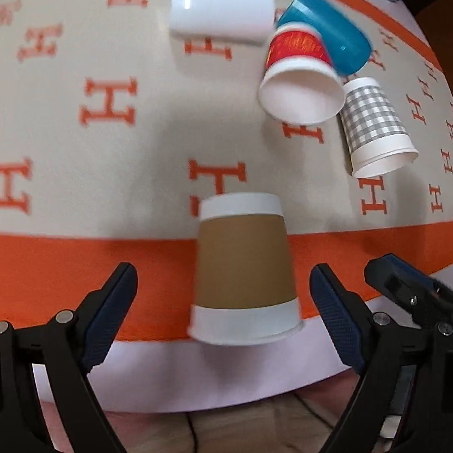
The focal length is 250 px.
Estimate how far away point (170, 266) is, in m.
0.173
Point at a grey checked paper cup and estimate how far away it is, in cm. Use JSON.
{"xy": [376, 126], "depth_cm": 17.9}
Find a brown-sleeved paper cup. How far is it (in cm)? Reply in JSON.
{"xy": [244, 270], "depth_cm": 12.7}
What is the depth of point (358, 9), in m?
0.306
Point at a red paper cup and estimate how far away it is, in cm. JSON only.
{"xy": [298, 84], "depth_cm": 17.6}
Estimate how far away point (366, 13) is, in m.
0.312
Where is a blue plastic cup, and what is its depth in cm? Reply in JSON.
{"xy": [329, 31], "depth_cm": 19.7}
